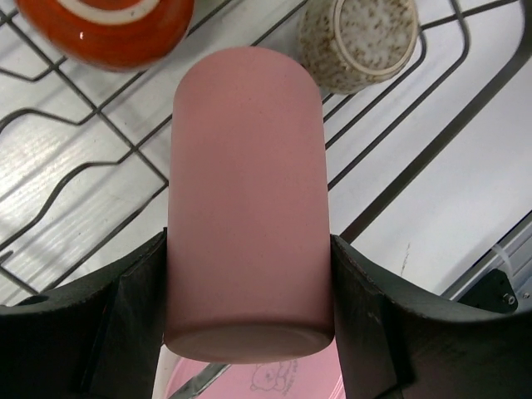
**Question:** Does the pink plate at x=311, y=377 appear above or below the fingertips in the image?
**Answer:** below

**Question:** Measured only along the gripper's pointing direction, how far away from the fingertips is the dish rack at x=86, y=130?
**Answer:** 8.8 centimetres

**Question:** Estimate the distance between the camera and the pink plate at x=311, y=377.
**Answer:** 31.7 centimetres

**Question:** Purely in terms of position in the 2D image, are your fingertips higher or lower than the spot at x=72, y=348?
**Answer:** higher

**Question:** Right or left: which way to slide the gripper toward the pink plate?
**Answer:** right

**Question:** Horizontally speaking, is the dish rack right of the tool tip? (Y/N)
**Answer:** N

